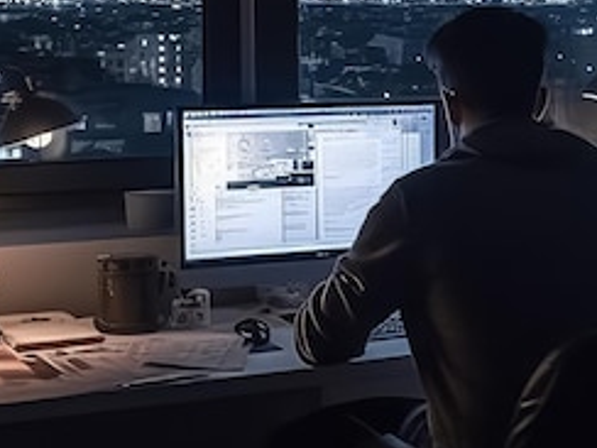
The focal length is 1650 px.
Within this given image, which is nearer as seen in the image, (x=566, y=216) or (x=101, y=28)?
(x=566, y=216)

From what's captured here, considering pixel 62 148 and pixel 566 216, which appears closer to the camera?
pixel 566 216

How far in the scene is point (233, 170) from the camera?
3305 mm

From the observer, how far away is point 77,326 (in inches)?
130

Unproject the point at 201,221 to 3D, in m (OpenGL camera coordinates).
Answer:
(-0.19, 0.01, -3.29)

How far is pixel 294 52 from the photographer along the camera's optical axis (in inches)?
146

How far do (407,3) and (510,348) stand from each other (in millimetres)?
1611

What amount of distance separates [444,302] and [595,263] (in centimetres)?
24

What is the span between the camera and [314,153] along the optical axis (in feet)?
11.0

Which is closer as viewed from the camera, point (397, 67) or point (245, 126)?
point (245, 126)

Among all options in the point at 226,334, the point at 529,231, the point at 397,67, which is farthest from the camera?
the point at 397,67

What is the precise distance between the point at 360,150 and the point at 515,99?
836 millimetres

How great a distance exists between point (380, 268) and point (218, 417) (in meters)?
1.27

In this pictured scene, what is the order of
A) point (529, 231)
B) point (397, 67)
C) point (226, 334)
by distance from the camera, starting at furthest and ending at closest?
point (397, 67) > point (226, 334) > point (529, 231)

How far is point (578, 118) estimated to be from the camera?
13.2ft

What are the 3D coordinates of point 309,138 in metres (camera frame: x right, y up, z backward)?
(0.02, 0.17, -3.35)

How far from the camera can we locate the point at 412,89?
154 inches

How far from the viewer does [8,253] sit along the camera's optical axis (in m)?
3.40

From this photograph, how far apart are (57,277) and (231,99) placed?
575 millimetres

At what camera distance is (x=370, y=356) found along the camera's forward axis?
3.01m

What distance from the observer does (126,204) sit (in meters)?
3.50

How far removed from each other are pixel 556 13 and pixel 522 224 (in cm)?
170

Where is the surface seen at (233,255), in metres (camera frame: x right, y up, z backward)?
(-0.13, -0.06, -3.32)
